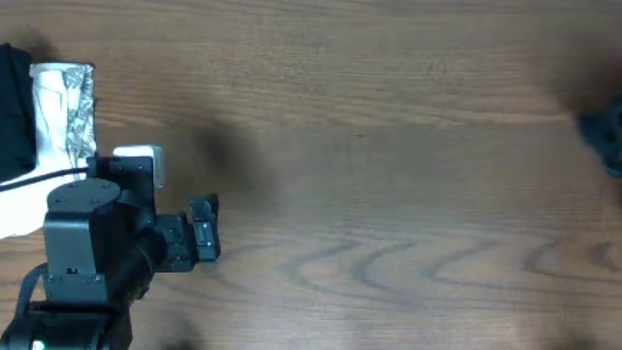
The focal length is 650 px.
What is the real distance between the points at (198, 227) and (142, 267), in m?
0.08
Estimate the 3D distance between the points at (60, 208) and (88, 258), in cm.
4.5
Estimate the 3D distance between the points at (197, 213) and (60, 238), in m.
0.17
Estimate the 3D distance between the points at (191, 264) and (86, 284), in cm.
14.0
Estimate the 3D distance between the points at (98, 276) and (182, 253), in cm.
13.3
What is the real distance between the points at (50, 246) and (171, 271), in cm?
16.6
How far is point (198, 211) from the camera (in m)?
0.65
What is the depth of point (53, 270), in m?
0.52
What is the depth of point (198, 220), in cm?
65.7
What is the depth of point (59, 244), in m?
0.51
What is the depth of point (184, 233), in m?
0.63
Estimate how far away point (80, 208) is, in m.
0.51
